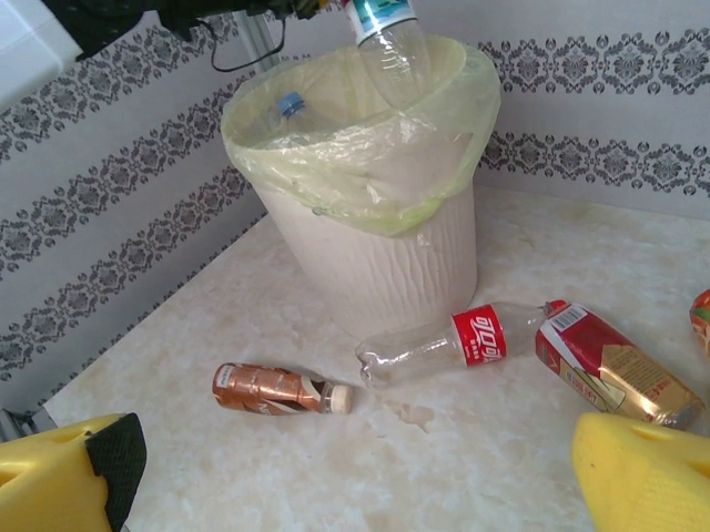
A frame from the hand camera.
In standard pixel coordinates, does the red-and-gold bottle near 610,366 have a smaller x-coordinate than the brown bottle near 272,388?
No
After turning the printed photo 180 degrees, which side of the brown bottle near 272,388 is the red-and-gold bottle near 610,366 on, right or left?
Left
